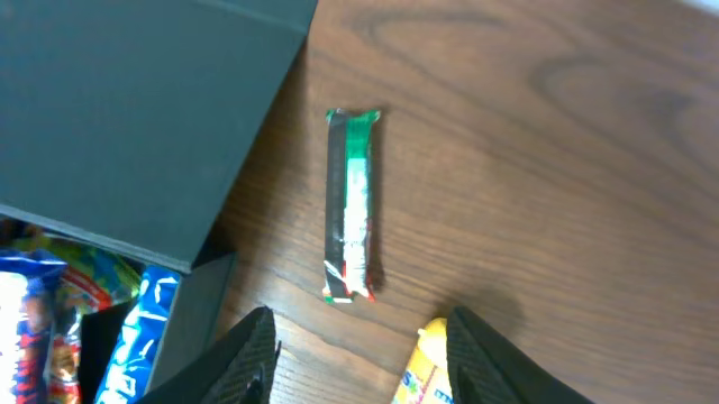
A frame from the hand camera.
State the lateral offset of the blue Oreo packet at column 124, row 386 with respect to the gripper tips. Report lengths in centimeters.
Left by 14.5 centimeters

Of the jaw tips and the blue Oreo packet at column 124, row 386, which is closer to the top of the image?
The jaw tips

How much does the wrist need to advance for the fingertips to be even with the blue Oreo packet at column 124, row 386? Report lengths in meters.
0.083 meters

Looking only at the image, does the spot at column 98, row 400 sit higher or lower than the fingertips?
Lower

